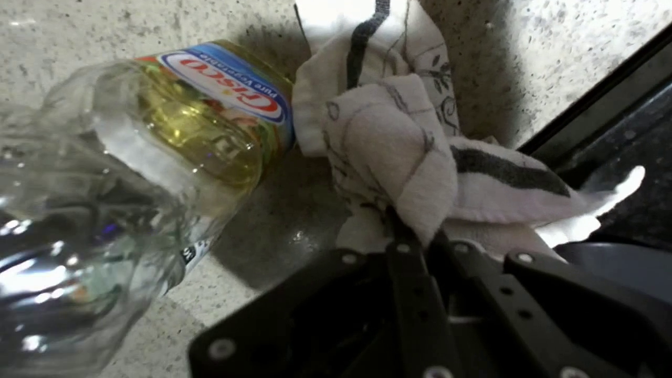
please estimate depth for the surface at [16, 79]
0.374 m
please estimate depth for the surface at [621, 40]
0.253 m
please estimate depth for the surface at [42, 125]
0.149 m
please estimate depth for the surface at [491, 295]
0.096 m
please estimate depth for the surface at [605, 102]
0.252 m
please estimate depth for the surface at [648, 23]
0.246 m
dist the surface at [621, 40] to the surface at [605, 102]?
0.043 m
